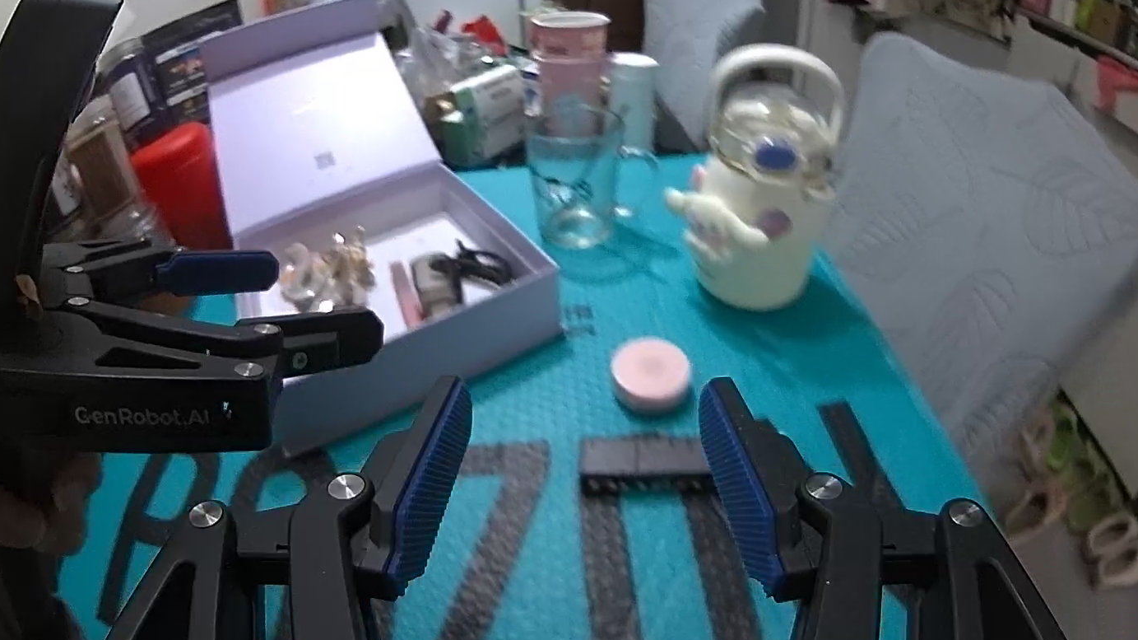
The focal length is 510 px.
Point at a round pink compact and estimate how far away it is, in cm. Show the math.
Location: (650, 371)
Edges: (610, 376), (691, 376)
Size in pixels = 691 - 610 = 81 px
Actual size ~ 5.1 cm
Depth = focal length * actual size / size in pixels = 510 * 5.1 / 81 = 32.1 cm
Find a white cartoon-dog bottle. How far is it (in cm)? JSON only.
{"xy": [761, 217], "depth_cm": 32.4}
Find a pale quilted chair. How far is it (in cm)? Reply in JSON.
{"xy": [1000, 217], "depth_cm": 34.7}
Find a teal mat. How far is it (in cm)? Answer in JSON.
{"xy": [514, 415], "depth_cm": 30.9}
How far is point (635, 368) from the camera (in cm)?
31.4
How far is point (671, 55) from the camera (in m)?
0.907
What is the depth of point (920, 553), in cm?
5.8
